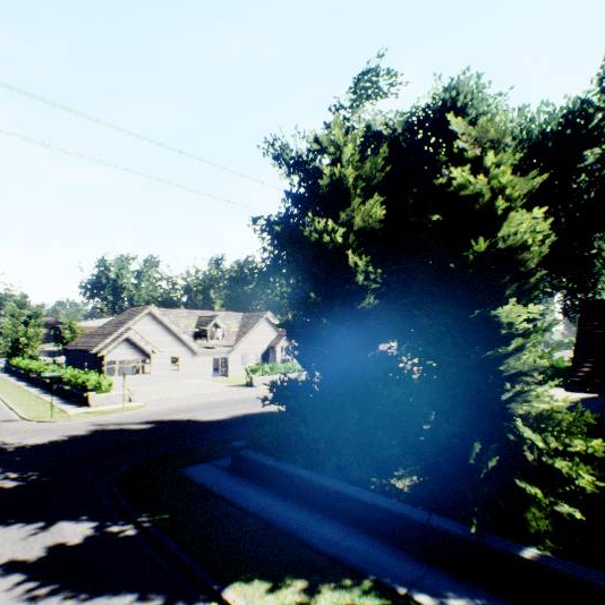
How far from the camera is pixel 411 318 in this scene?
1430 centimetres

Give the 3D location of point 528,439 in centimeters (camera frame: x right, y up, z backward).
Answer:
(417, -254, -668)

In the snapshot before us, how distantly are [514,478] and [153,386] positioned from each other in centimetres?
3153

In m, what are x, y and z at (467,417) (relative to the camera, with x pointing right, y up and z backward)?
(3.63, -2.55, -7.97)

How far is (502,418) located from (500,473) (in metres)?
1.08

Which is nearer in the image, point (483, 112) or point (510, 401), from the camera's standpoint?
point (510, 401)

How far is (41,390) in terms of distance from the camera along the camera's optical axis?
30.1 m

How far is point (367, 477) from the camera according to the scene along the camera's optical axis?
36.5 ft

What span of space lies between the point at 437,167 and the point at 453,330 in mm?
7609

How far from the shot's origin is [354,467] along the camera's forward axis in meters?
12.0

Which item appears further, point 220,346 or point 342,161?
point 220,346

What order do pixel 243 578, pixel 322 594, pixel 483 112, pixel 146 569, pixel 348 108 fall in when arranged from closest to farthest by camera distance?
1. pixel 322 594
2. pixel 243 578
3. pixel 146 569
4. pixel 483 112
5. pixel 348 108

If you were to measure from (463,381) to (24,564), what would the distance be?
9529mm

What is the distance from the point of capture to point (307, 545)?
726cm

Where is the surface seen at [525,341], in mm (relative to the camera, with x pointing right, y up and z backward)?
(4329, -775, -7120)

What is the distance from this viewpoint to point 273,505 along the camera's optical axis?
9025mm

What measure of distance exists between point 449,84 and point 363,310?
8.65m

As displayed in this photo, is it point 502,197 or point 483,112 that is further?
point 483,112

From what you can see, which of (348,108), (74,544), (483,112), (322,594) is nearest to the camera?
(322,594)

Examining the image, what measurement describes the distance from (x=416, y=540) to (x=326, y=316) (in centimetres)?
557

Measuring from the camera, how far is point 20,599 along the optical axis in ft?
19.1

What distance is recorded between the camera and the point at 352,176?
10.3 metres

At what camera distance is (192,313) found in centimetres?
4404
